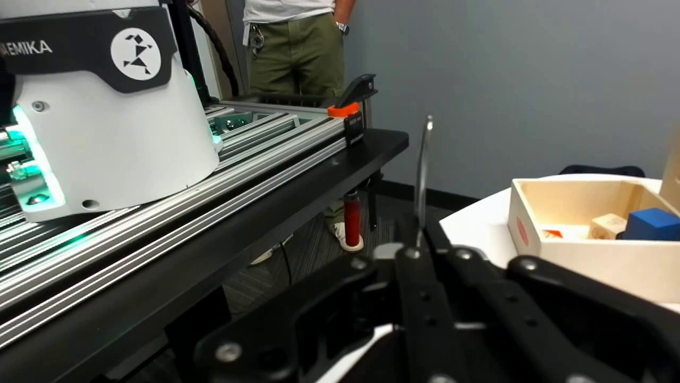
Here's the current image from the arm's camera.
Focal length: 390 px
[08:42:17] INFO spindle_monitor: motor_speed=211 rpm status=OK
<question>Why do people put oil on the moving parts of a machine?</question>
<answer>Oil reduces friction, so the parts move smoothly and wear out more slowly.</answer>
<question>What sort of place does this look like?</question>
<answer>A robotics lab or workshop</answer>
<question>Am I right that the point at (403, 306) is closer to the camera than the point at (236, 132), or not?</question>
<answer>Yes.</answer>
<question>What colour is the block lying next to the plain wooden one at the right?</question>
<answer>Blue</answer>
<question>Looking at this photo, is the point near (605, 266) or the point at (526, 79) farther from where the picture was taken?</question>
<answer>The point at (526, 79).</answer>
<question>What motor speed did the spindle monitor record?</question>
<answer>211 rpm</answer>
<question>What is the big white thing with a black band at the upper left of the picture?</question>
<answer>It's the base of a robot arm.</answer>
